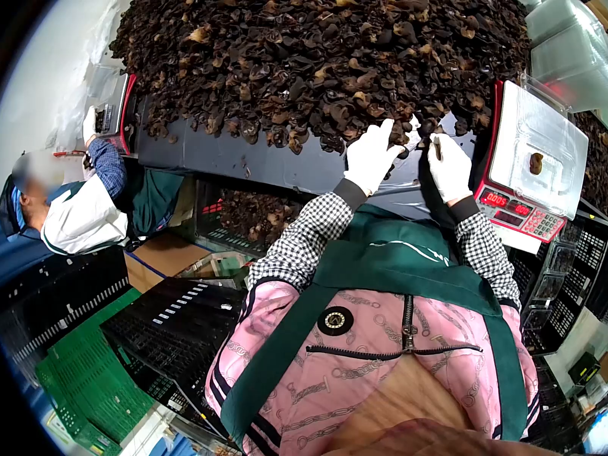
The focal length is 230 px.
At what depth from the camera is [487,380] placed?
0.124m

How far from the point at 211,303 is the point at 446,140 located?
929mm

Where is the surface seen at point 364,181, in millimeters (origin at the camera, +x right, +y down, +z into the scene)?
(109, -85, 413)

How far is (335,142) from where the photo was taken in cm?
46.8

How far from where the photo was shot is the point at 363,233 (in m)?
0.421

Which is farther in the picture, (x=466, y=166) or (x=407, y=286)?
(x=466, y=166)

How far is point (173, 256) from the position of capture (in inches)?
69.72

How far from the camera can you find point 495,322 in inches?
6.77

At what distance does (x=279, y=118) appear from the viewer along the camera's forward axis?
466mm

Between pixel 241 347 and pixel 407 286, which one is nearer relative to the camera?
pixel 241 347

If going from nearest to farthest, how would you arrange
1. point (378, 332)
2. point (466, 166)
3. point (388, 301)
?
1. point (378, 332)
2. point (388, 301)
3. point (466, 166)

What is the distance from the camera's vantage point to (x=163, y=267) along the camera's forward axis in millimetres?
1735

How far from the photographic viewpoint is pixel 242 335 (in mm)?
205

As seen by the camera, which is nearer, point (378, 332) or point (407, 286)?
point (378, 332)

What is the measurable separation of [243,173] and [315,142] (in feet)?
0.668

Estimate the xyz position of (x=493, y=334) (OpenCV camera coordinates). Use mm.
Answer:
(192, 115, 163)

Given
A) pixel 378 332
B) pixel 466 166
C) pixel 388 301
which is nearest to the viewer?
pixel 378 332

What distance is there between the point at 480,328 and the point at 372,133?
369 millimetres

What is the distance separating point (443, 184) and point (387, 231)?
0.138 metres

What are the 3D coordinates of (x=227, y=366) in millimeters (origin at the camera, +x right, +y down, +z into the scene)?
(-75, 126, 180)

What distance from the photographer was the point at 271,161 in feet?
1.778

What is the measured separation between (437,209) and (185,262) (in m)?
1.951

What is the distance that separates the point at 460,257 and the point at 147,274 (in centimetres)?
162.1
